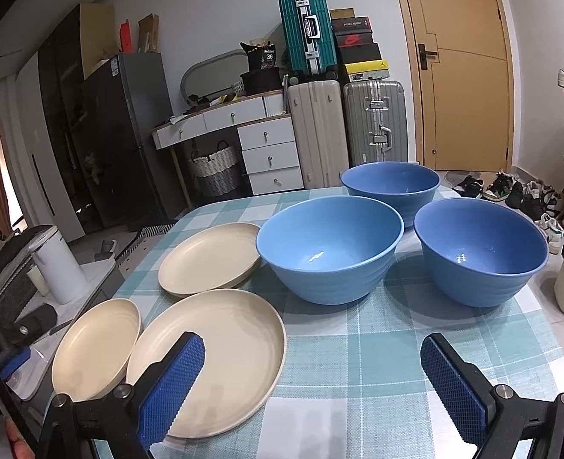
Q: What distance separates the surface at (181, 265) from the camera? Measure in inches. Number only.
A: 17.8
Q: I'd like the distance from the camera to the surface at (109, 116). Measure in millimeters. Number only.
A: 1579
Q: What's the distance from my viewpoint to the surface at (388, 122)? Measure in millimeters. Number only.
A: 1327
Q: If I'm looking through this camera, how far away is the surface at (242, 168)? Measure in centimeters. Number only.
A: 185.2
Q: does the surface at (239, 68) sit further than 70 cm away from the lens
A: yes
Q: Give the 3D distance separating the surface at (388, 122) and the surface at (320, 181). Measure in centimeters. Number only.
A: 55.9
